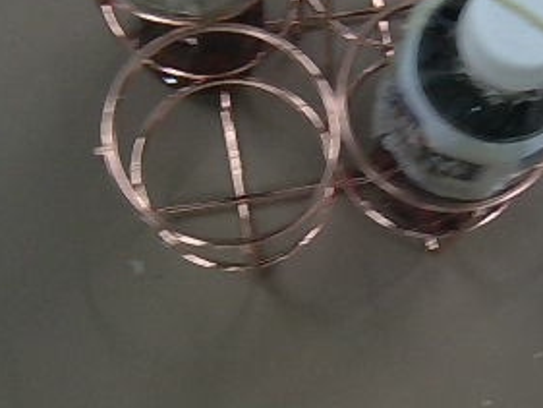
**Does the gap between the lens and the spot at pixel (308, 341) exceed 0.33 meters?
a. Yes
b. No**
a

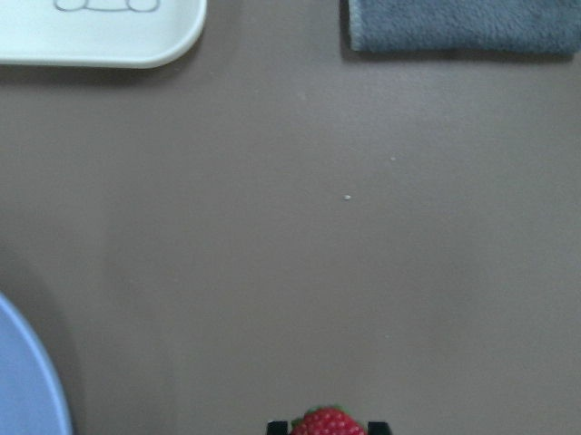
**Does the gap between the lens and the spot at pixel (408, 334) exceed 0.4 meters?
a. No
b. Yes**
a

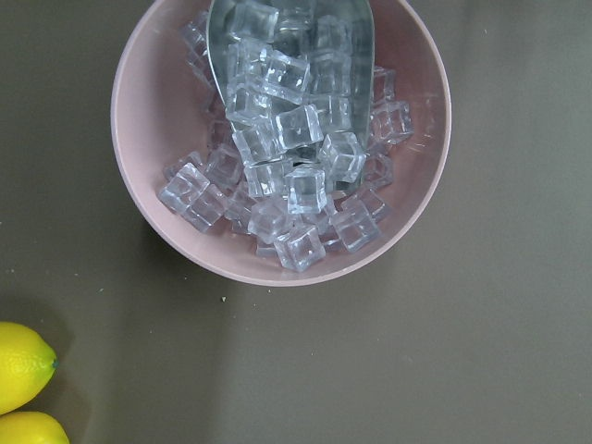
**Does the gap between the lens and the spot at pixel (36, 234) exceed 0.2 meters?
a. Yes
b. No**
a

